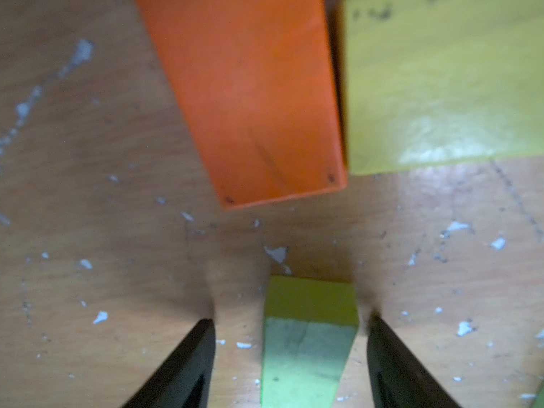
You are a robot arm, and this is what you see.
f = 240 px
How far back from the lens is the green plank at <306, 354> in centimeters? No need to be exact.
8 cm.
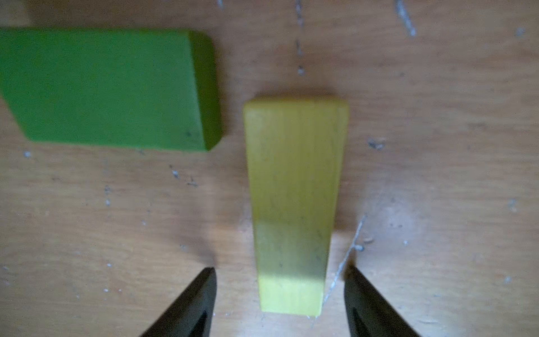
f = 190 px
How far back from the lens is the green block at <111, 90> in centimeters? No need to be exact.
5 cm.
